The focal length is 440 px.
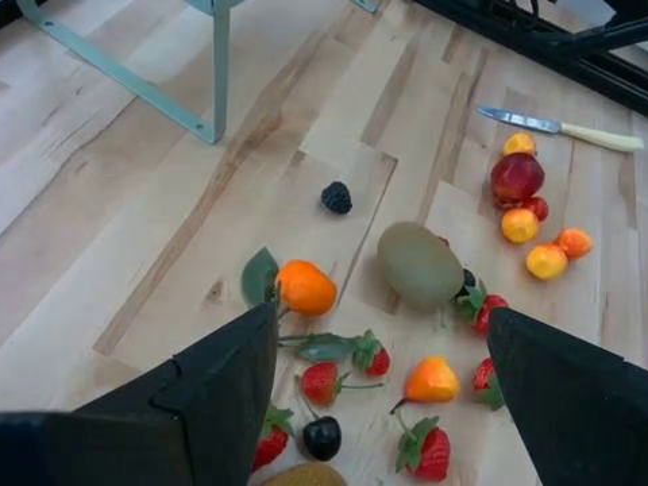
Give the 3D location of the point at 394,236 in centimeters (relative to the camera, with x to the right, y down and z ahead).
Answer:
(5.5, -0.5, 33.4)

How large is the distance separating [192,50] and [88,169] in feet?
0.55

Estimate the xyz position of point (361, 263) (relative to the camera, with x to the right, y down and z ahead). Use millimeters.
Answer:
(30, 17, 349)

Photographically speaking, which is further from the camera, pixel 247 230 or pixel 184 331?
pixel 247 230

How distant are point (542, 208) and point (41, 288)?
1.329 ft

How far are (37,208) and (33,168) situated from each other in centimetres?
3.6

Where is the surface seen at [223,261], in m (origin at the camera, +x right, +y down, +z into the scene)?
(-0.073, 0.013, 0.324)

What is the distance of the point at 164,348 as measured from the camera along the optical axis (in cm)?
28.5

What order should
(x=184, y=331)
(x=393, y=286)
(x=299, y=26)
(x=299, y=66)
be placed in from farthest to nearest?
(x=299, y=26) → (x=299, y=66) → (x=393, y=286) → (x=184, y=331)

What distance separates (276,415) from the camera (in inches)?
10.23

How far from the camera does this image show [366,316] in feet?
1.07

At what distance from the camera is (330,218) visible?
0.36 m

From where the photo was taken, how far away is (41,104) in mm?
357

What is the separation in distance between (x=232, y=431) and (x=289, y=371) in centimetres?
22.2

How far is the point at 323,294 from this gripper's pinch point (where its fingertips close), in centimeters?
18.4

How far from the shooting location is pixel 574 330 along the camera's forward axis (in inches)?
14.28

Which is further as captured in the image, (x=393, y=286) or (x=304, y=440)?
(x=393, y=286)

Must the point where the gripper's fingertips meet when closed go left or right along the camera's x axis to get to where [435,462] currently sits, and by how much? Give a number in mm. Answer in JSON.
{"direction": "right", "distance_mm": 53}

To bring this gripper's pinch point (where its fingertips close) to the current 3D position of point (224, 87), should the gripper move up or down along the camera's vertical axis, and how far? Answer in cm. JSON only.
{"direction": "up", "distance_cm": 14.1}

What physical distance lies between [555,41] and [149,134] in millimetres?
506

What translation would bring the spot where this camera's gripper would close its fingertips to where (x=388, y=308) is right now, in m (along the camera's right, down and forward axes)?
(0.034, 0.030, 0.225)

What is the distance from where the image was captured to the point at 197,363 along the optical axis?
0.07 meters

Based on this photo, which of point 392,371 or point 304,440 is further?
point 392,371

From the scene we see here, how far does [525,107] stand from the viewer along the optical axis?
51.0 centimetres

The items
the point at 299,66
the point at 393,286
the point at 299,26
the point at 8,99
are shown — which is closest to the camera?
the point at 393,286

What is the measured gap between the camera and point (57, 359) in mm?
268

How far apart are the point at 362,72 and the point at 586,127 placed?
0.28m
